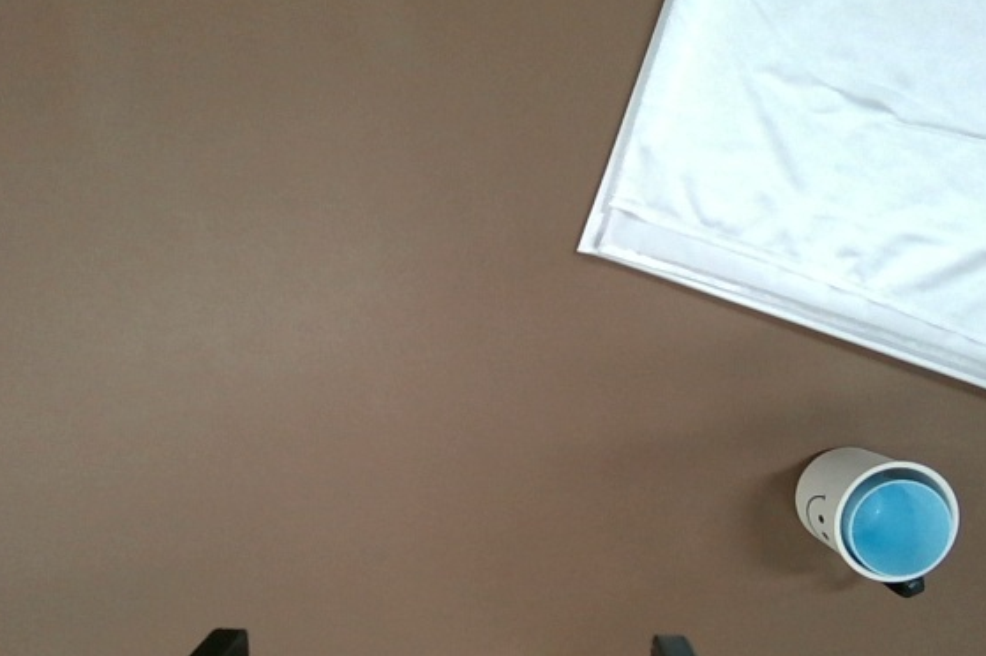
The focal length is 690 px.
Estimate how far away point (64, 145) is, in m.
0.576
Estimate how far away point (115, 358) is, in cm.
59.9
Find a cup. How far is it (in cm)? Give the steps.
Location: (886, 512)
Endpoints: (860, 574), (890, 458)
Span in the image = sqrt((890 - 860)^2 + (574 - 458)^2) = 120 px
Real span ≈ 9.2 cm
Depth = focal length * real span / span in the image = 690 * 9.2 / 120 = 52.9 cm
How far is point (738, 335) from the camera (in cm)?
58.7
